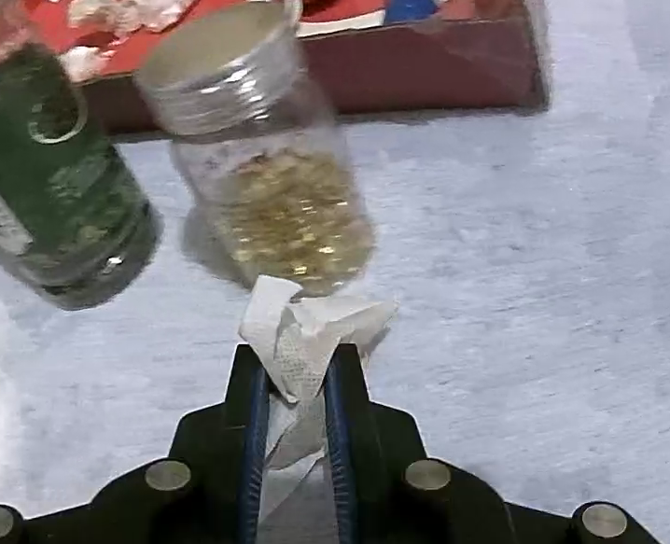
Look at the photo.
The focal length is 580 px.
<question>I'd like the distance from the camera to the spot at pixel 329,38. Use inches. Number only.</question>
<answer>7.0</answer>
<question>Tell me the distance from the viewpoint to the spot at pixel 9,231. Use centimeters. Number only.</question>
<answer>16.8</answer>
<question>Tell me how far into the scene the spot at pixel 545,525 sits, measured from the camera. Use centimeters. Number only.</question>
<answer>7.4</answer>
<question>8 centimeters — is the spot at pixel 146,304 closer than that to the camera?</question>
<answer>No</answer>
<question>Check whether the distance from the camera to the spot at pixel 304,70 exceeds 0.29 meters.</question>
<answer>No</answer>
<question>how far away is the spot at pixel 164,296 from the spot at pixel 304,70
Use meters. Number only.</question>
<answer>0.096</answer>
